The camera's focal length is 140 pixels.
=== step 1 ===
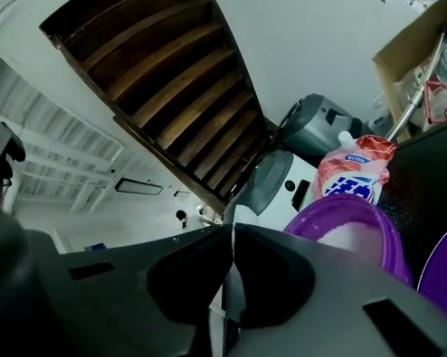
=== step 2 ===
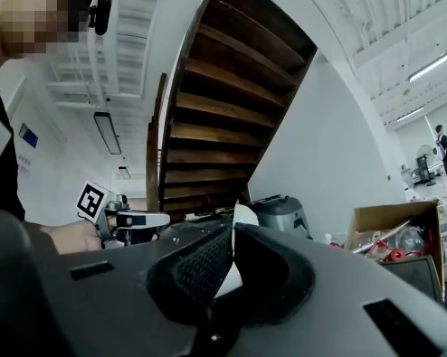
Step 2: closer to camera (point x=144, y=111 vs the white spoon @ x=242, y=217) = the white spoon @ x=242, y=217
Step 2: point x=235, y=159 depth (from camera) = 168 cm
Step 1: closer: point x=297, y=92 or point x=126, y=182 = point x=297, y=92
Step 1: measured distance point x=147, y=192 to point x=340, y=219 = 275 cm
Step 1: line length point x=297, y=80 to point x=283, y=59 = 23 cm
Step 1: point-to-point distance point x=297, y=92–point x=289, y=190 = 109 cm
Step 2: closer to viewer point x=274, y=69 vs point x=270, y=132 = point x=274, y=69
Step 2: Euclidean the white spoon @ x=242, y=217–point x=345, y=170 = 139 cm
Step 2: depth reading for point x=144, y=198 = 436 cm
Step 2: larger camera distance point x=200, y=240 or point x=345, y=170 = point x=345, y=170
